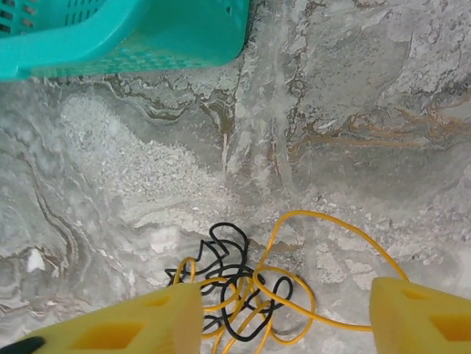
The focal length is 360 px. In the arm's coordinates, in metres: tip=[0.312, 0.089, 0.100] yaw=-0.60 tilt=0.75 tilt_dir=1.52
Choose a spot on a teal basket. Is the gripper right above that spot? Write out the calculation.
Teal basket: pixel (85, 8)
Going straight down, the gripper lands at: (364, 264)
Offset right in the image: about -0.206 m
Offset up in the image: about 0.191 m
Image right, in the arm's axes = (cos(yaw), sin(yaw)) = (cos(-0.60), sin(-0.60)) = (0.825, -0.565)
Image up, in the arm's axes = (-sin(yaw), cos(yaw)) = (0.565, 0.825)
Move = offset right * image right + offset up * image up = -0.206 * (0.825, -0.565) + 0.191 * (0.565, 0.825) = (-0.062, 0.274) m
Target = tip + move = (0.312, 0.089) + (-0.062, 0.274) = (0.250, 0.363) m
Length of the move = sqrt((-0.062)^2 + 0.274^2) = 0.281 m
Lined up (within 0.02 m)? 0.281 >= 0.02, so no
